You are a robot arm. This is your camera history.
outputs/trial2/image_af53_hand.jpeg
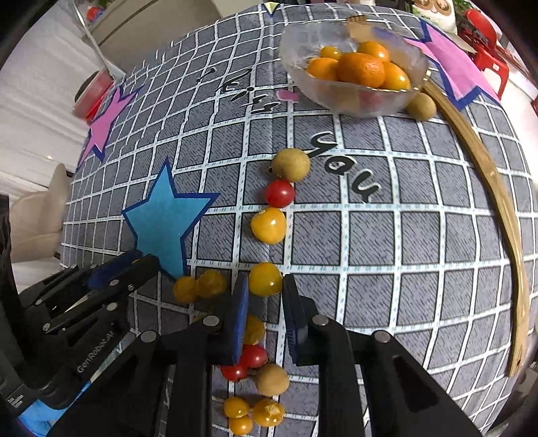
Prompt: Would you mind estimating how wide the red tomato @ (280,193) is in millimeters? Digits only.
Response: 20

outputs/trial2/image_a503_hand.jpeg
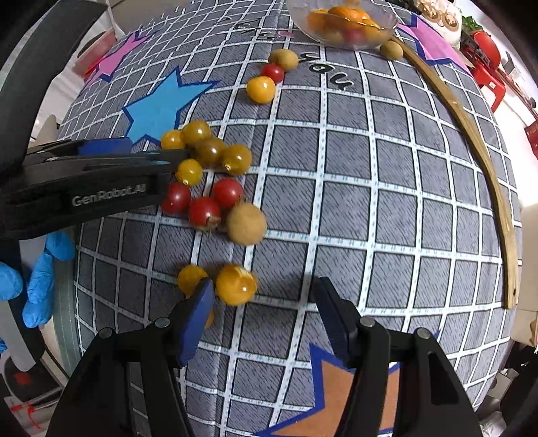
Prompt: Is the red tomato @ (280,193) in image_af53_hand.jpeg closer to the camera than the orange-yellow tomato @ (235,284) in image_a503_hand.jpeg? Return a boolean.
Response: false

